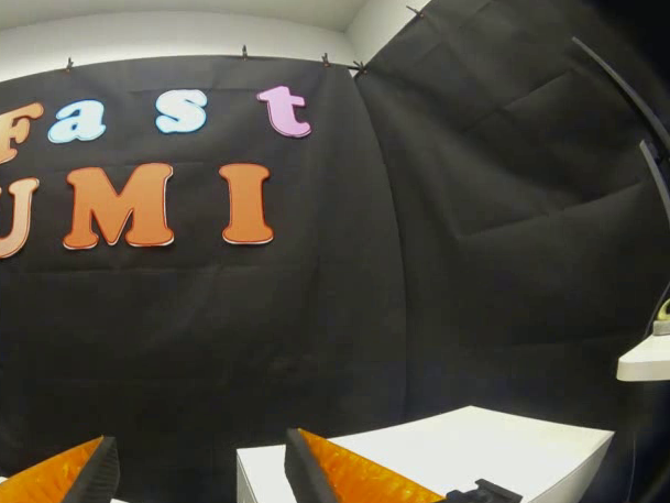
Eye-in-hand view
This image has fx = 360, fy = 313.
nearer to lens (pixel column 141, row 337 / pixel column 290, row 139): Pixel column 141, row 337.
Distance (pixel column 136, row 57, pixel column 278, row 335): 63.0 inches.
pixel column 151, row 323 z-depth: 41.5 inches.
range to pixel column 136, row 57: 52.4 inches.
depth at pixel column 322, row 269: 49.9 inches.
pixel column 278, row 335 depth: 46.6 inches.
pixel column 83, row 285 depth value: 39.1 inches.
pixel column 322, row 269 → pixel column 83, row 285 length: 33.2 inches.
